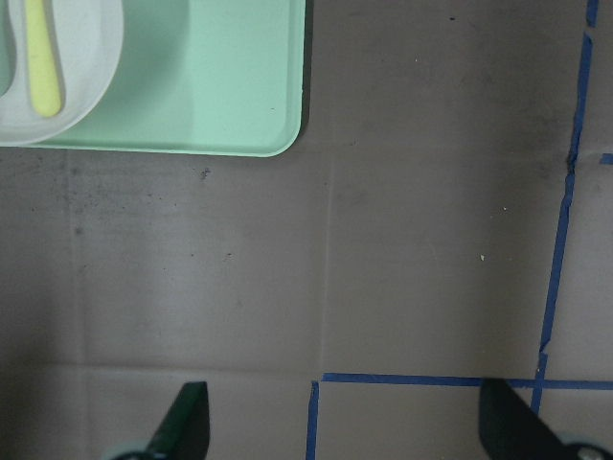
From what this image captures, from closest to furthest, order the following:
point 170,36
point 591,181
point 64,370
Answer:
point 170,36 < point 591,181 < point 64,370

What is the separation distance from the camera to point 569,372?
47.0 centimetres

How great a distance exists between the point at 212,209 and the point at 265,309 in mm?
115

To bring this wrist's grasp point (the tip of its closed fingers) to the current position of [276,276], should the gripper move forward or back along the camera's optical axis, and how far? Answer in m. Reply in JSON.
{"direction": "forward", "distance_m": 0.288}

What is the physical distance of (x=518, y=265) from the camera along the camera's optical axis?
0.448 meters

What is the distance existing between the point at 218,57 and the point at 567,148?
1.124ft

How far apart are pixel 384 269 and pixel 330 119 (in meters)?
0.158

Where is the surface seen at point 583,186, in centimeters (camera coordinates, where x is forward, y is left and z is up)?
(43.4, -26.7, 4.0)

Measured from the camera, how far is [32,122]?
416 millimetres

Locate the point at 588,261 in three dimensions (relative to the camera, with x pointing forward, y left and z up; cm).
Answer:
(44.8, -28.0, -3.5)

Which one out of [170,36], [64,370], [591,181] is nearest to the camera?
[170,36]

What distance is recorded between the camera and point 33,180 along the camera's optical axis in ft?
1.406

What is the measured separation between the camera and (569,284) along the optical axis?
45.2 cm

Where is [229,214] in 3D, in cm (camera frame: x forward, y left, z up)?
(43.5, 8.2, 1.3)

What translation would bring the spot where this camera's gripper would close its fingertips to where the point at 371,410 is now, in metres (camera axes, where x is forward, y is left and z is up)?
(0.316, -0.052, -0.137)

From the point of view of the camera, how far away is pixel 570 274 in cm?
45.0

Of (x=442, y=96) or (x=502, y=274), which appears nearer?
(x=442, y=96)

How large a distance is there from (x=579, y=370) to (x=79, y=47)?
59.4cm

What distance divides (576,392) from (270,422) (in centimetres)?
33.1

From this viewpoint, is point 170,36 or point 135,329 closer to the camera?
point 170,36

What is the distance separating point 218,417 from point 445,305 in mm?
269

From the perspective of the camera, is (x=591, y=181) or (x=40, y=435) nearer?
(x=591, y=181)

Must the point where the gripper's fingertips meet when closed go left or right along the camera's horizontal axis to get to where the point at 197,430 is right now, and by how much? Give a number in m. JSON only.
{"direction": "left", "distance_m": 0.045}

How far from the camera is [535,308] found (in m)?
0.456

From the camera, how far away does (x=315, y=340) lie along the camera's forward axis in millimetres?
460

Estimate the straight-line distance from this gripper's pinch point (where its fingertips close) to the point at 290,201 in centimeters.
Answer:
28.9

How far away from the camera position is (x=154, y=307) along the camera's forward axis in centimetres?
45.3
